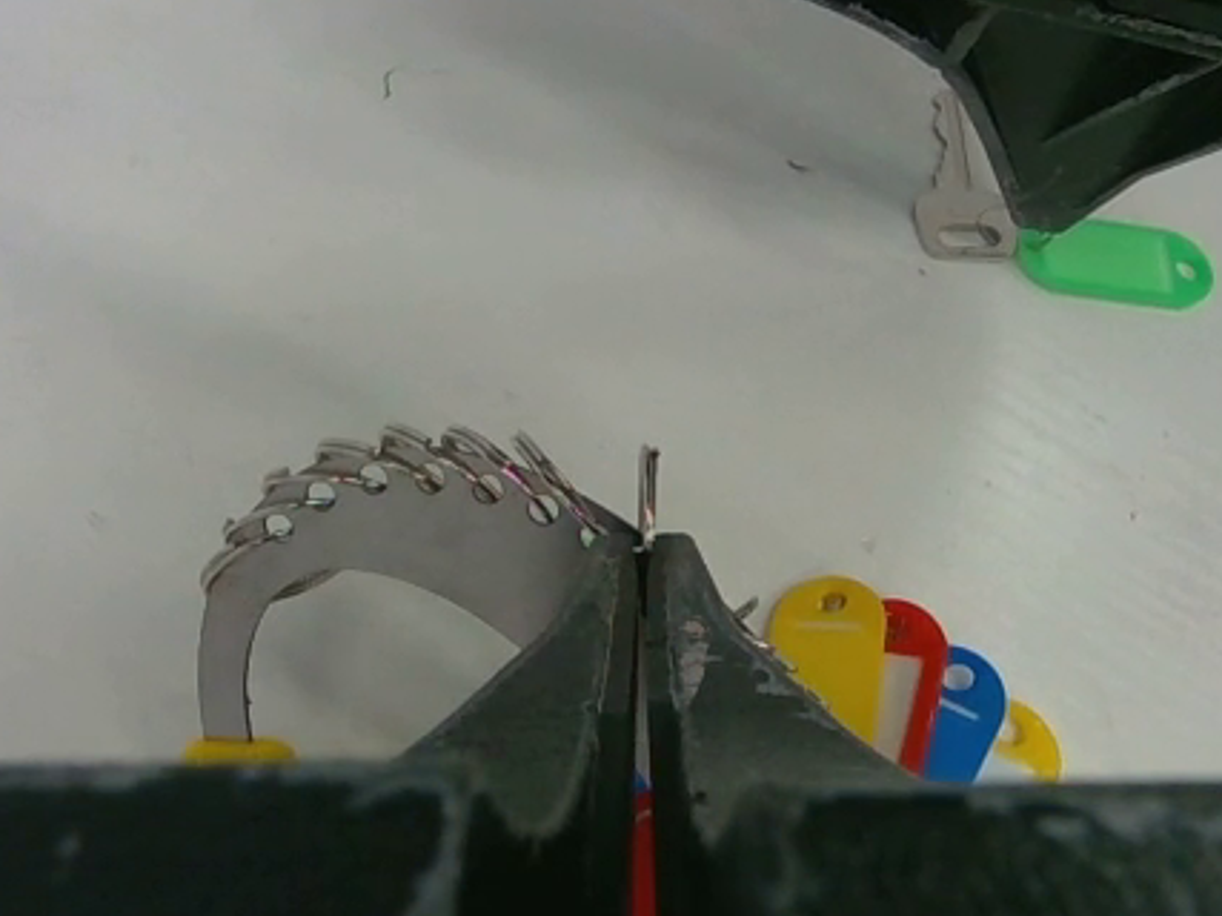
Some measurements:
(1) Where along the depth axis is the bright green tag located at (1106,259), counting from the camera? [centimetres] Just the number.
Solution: 26.3
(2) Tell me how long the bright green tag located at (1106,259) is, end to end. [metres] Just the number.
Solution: 0.048
